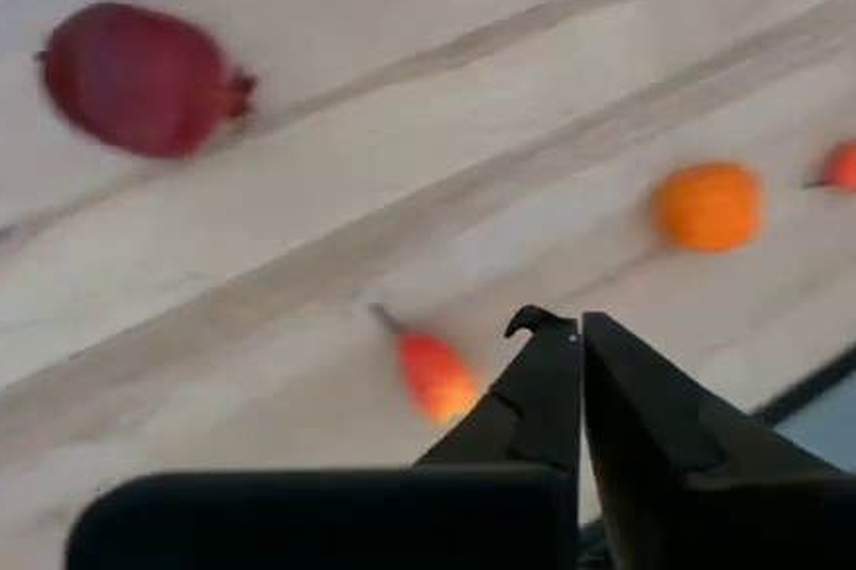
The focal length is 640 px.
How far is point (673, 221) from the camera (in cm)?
27.8
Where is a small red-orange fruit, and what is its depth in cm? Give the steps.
Position in the image: (435, 378)
Edges: (400, 370), (446, 344)
Apparent size = √((446 − 400)² + (370 − 344)²) = 53 px
Real size ≈ 2.0 cm
Depth = focal length × real size ÷ apparent size = 640 × 2.0 ÷ 53 = 24.2 cm
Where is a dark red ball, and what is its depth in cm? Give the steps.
Position in the image: (142, 81)
Edges: (121, 150), (166, 14)
Apparent size = √((166 − 121)² + (150 − 14)²) = 143 px
Real size ≈ 4.0 cm
Depth = focal length × real size ÷ apparent size = 640 × 4.0 ÷ 143 = 17.9 cm
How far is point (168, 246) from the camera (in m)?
0.21
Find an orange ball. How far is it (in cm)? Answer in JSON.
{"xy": [707, 205], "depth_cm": 26.9}
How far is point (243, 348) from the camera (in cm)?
23.1
